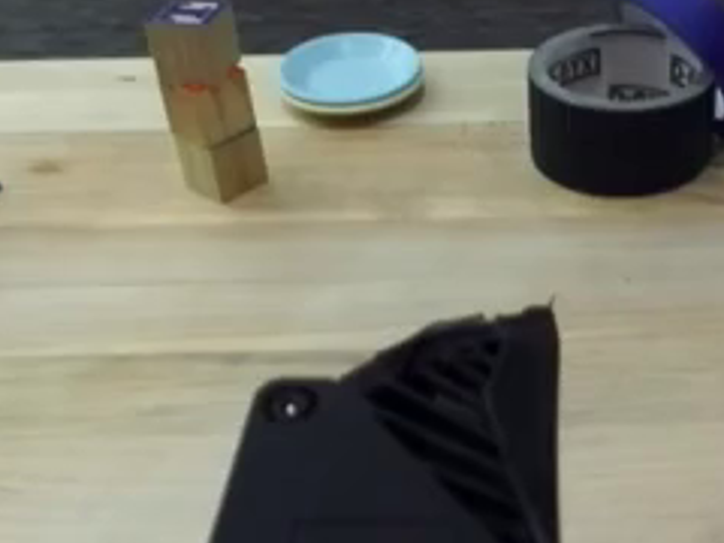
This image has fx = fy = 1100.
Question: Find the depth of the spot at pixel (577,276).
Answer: It's about 0.474 m away.

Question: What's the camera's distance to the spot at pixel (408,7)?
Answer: I'd say 2.849 m.

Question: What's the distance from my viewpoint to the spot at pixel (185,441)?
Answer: It's about 0.425 m away.

